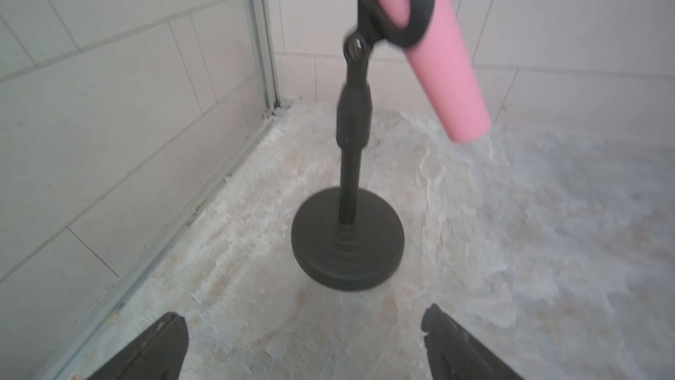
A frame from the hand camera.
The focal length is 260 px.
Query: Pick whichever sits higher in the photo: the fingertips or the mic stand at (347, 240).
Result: the mic stand at (347, 240)
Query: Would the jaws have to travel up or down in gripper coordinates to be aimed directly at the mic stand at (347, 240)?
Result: down
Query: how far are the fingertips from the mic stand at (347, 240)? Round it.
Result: 0.14m
